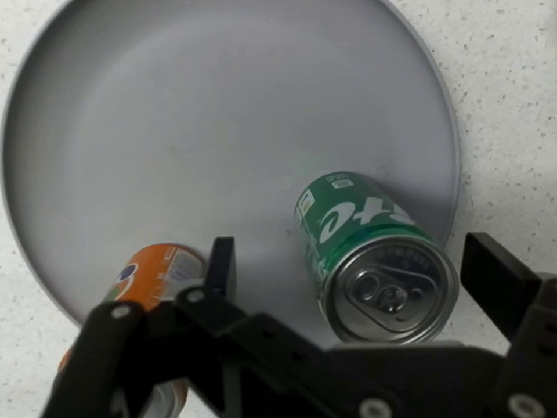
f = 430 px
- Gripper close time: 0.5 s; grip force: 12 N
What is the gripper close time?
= 0.5 s
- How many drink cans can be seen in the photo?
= There are two drink cans.
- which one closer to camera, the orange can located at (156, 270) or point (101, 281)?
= orange can located at (156, 270)
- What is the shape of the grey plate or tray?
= Round
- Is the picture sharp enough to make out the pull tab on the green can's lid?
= Yes, the pull tab can be made out.
